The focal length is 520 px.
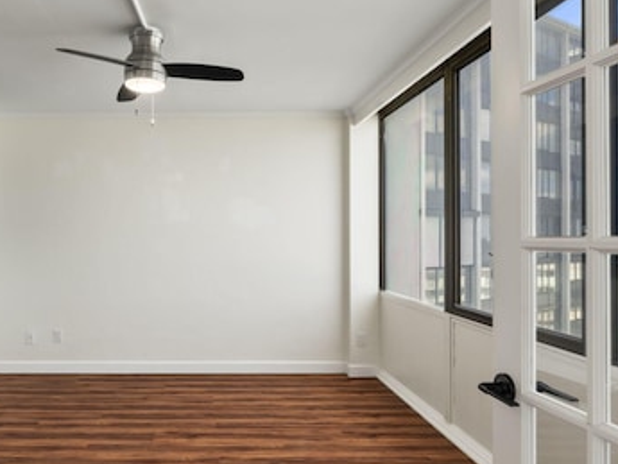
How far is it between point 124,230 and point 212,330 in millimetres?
1254

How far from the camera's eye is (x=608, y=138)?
1035 millimetres

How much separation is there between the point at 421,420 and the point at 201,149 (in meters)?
2.88

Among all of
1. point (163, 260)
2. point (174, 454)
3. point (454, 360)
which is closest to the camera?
point (174, 454)

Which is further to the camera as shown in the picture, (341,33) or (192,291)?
(192,291)

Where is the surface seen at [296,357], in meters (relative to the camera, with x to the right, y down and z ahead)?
(-0.15, 1.17, 4.96)

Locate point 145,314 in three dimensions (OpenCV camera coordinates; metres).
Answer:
(-1.54, 0.78, 4.72)

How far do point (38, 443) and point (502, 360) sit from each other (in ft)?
9.42

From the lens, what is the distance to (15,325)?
4.49 metres

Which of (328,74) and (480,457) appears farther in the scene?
(328,74)

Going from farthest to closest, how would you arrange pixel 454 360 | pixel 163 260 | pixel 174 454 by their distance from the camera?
1. pixel 163 260
2. pixel 454 360
3. pixel 174 454

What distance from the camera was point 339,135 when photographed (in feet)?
16.5

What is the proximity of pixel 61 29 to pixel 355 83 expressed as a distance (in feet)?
7.28

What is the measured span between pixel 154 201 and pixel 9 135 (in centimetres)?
151

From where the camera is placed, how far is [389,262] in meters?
4.86

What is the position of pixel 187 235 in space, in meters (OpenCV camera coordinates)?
(-1.15, 0.03, 4.80)

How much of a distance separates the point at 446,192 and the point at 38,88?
121 inches

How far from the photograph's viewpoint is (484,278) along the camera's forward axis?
3296mm

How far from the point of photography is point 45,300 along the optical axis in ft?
14.9

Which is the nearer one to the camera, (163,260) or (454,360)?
(454,360)

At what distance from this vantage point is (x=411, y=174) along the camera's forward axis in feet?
14.3

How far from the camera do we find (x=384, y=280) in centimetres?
494

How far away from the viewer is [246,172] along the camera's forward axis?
16.1 ft
